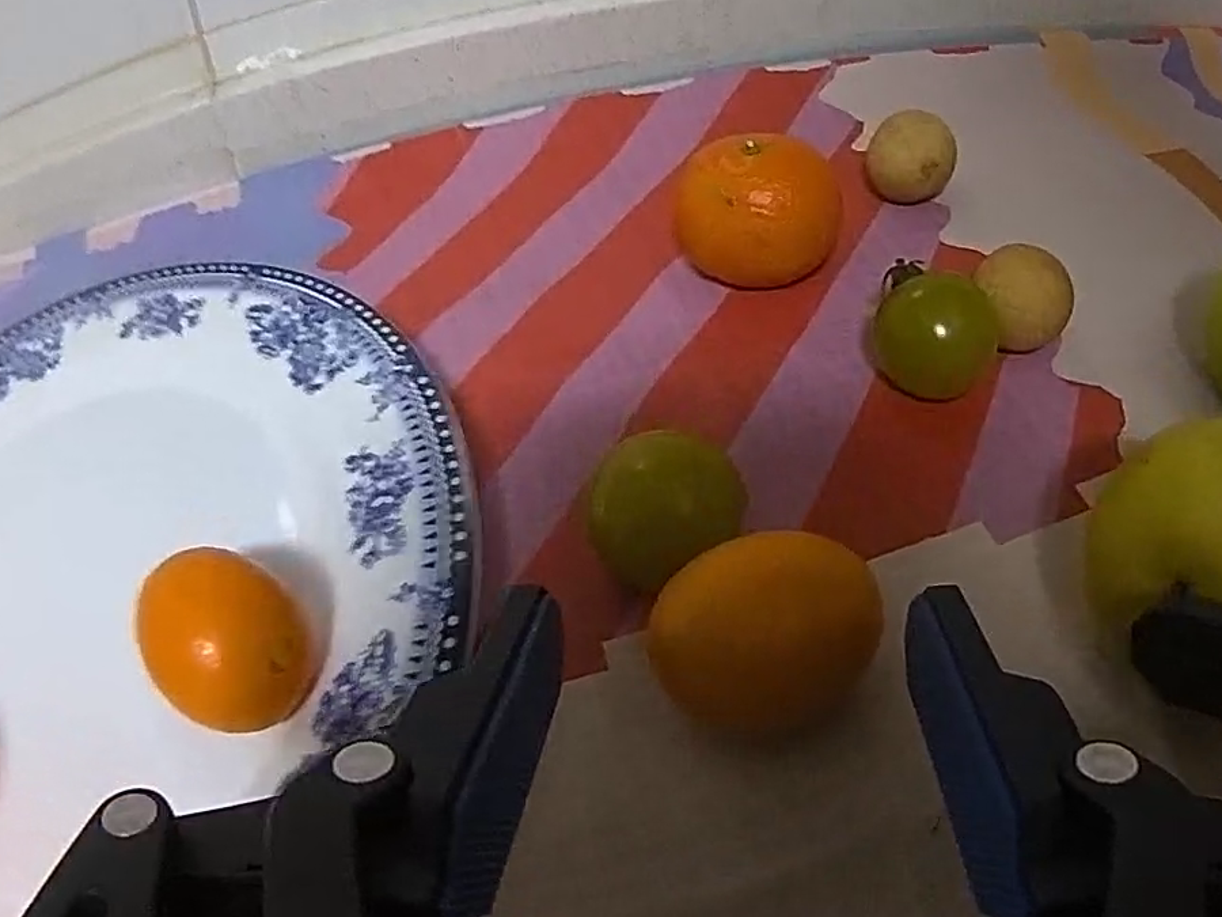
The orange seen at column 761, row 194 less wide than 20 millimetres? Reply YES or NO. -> NO.
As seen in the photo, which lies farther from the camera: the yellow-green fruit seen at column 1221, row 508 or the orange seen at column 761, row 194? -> The orange.
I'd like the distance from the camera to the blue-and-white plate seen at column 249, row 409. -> About 176 millimetres.
